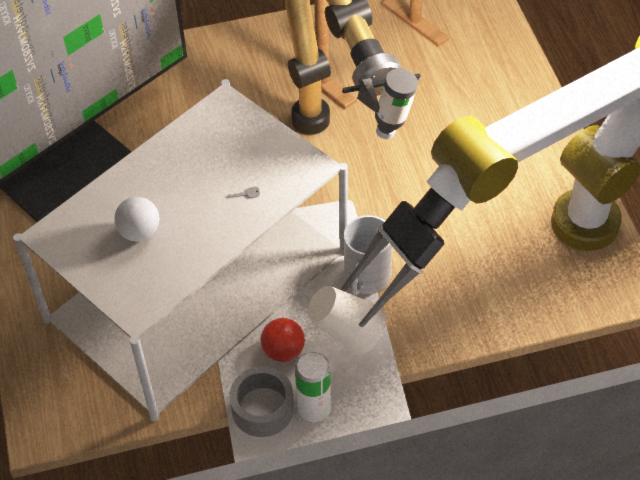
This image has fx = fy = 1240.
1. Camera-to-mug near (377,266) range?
Roughly 2.02 metres.
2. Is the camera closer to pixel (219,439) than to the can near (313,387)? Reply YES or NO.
NO.
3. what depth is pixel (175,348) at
Roughly 2.02 metres.
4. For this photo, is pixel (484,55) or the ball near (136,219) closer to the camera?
The ball near (136,219).
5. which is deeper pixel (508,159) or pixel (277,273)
Pixel (277,273).
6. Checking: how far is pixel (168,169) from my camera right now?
Roughly 1.95 metres.
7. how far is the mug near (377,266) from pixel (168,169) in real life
Roughly 0.37 metres.
